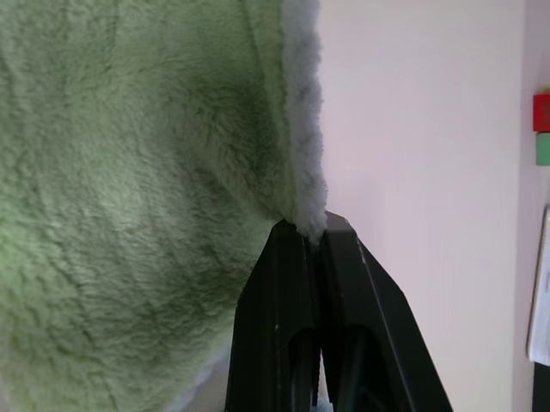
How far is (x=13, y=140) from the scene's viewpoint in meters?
0.072

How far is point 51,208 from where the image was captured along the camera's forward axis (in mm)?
75

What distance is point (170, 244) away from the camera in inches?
3.47

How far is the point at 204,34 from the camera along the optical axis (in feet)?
0.292

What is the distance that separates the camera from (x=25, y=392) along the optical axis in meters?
0.072

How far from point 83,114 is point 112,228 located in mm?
28

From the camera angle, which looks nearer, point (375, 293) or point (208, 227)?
point (375, 293)

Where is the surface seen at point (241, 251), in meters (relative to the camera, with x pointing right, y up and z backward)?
(-0.008, -0.013, -0.093)

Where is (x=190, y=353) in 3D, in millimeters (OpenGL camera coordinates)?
(-21, -39, -88)

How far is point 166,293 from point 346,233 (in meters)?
0.048

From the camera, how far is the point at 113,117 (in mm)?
82

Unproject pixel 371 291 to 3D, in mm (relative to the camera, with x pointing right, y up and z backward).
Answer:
(19, -16, -64)

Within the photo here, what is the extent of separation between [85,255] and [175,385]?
0.040 meters

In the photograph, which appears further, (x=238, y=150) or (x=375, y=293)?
(x=238, y=150)

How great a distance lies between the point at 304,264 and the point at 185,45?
0.064 meters

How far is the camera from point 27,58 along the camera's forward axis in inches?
2.89

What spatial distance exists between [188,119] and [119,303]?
4.9 centimetres

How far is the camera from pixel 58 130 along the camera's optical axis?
0.076 metres

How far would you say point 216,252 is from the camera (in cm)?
9.3

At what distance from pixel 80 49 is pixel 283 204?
6.0 cm
